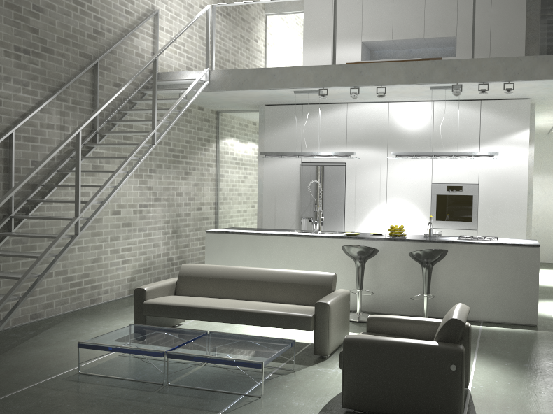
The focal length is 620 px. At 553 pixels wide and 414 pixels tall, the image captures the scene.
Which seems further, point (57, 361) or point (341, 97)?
point (341, 97)

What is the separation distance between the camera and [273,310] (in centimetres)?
590

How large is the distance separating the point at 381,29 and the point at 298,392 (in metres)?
8.77

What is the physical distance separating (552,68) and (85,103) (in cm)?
585

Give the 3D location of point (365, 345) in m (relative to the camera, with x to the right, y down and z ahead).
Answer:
(0.62, 0.97, 4.29)

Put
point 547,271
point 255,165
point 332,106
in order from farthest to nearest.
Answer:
point 547,271 → point 255,165 → point 332,106

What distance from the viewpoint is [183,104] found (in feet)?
33.8

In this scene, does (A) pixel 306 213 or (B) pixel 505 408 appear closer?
(B) pixel 505 408

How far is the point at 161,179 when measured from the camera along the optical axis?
9727mm

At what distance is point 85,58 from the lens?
7.96 metres

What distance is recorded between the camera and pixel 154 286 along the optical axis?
658 cm

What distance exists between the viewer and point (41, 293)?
733 centimetres

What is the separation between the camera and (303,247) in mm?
8256

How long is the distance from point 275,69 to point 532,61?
11.2ft

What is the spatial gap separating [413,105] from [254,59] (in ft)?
15.1

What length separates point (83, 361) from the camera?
18.5 ft

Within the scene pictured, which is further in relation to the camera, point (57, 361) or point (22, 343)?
point (22, 343)

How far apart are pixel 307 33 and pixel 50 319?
25.1ft

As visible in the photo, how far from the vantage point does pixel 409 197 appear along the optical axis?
963cm

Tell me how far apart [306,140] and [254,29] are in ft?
13.0

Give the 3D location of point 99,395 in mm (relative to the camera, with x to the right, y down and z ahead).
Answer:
(-1321, 1413, 4713)

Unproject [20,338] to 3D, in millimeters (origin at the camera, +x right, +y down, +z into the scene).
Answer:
(-2596, 1341, 6434)

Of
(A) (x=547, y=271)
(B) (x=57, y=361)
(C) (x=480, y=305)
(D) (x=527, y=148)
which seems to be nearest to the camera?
(B) (x=57, y=361)
